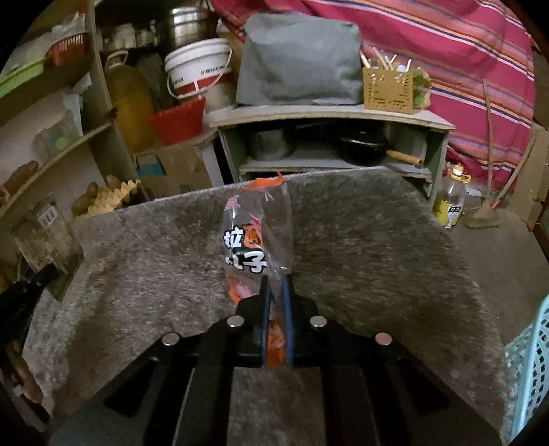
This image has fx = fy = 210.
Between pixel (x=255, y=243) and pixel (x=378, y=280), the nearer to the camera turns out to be pixel (x=255, y=243).
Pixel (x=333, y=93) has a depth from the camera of 544 millimeters.
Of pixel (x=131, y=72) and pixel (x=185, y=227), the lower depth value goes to pixel (x=185, y=227).
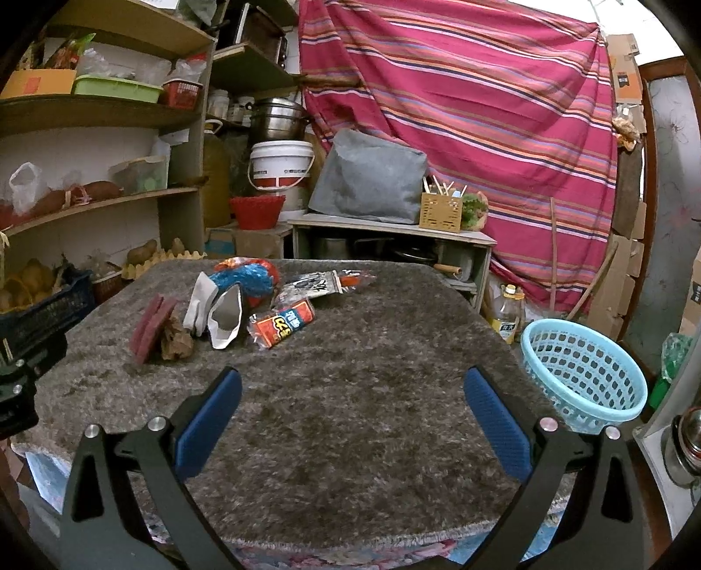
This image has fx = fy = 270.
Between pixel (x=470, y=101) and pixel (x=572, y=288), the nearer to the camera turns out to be pixel (x=470, y=101).
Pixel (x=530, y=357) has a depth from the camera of 284 millimeters.
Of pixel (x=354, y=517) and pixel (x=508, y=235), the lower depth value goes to pixel (x=354, y=517).
